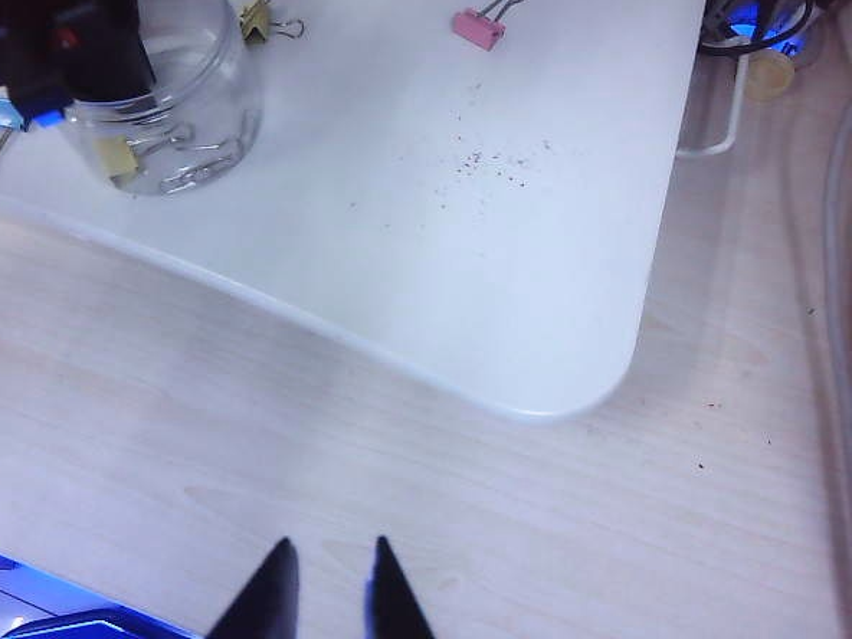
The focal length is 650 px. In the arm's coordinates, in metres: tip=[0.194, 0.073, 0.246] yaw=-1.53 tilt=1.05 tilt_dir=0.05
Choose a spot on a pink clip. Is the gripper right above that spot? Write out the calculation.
Pink clip: at (485, 23)
Spot straight below the gripper: (389, 616)
Error right in the image ~ 0.049 m
Error up in the image ~ 0.297 m
Image right, in the arm's axes = (cos(yaw), sin(yaw)) = (cos(-1.53), sin(-1.53)) = (0.041, -0.999)
Image up, in the arm's axes = (-sin(yaw), cos(yaw)) = (0.999, 0.041)
Move = error right * image right + error up * image up = 0.049 * (0.041, -0.999) + 0.297 * (0.999, 0.041) = (0.299, -0.037) m
Goal = tip + move = (0.194, 0.073) + (0.299, -0.037) = (0.493, 0.036) m
Length of the move = sqrt(0.299**2 + (-0.037)**2) = 0.301 m
Lined up (within 0.02 m)? 0.301 >= 0.02, so no
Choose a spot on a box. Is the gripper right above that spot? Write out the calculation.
Box: at (206, 85)
Spot straight below the gripper: (389, 616)
Error right in the image ~ -0.092 m
Error up in the image ~ 0.226 m
Image right, in the arm's axes = (cos(yaw), sin(yaw)) = (cos(-1.53), sin(-1.53)) = (0.041, -0.999)
Image up, in the arm's axes = (-sin(yaw), cos(yaw)) = (0.999, 0.041)
Move = error right * image right + error up * image up = -0.092 * (0.041, -0.999) + 0.226 * (0.999, 0.041) = (0.222, 0.101) m
Goal = tip + move = (0.194, 0.073) + (0.222, 0.101) = (0.416, 0.174) m
Length of the move = sqrt(0.222**2 + 0.101**2) = 0.244 m
Lined up (within 0.02 m)? 0.244 >= 0.02, so no
